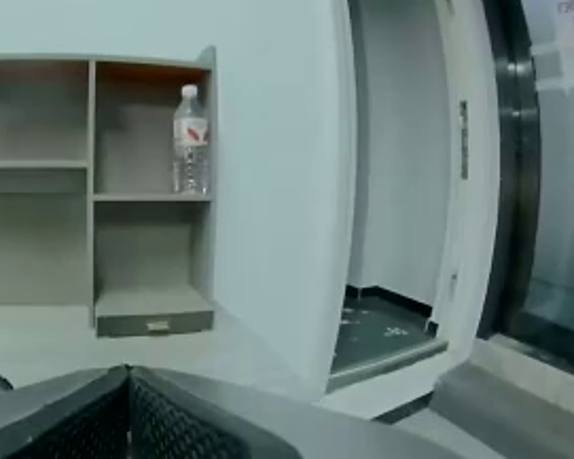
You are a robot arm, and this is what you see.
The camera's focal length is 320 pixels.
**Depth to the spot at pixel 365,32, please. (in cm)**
210.9 centimetres

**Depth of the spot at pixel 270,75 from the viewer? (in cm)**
85.5 centimetres

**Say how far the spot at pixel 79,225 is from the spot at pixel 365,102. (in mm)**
2060 millimetres

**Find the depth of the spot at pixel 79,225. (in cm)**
60.3 centimetres

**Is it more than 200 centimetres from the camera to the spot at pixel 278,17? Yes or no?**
No

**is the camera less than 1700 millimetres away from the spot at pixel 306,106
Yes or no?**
Yes

